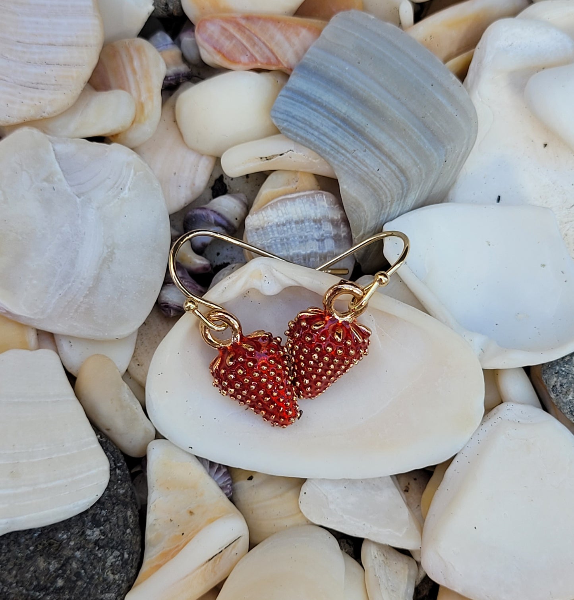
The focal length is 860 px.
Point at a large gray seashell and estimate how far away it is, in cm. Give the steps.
Location: (377, 118)
Edge pixels: (327, 25), (424, 203)
Size in pixels = sqrt((424 - 327)^2 + (203 - 25)^2) = 203 px
True size: about 3.1 cm
Depth = focal length * true size / size in pixels = 860 * 3.1 / 203 = 13.1 cm
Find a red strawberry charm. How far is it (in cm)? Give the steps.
Location: (258, 377)
Edge pixels: (231, 342), (293, 422)
Size in pixels = sqrt((293 - 231)^2 + (422 - 342)^2) = 101 px
True size: about 1.5 cm
Depth = focal length * true size / size in pixels = 860 * 1.5 / 101 = 12.8 cm
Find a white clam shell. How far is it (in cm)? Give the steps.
Location: (345, 411)
Edge pixels: (148, 373), (482, 400)
Size in pixels = sqrt((482 - 148)^2 + (400 - 373)^2) = 335 px
True size: about 5.1 cm
Depth = focal length * true size / size in pixels = 860 * 5.1 / 335 = 13.1 cm
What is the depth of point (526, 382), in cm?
13.5
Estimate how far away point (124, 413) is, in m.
0.128
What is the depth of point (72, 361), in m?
0.132
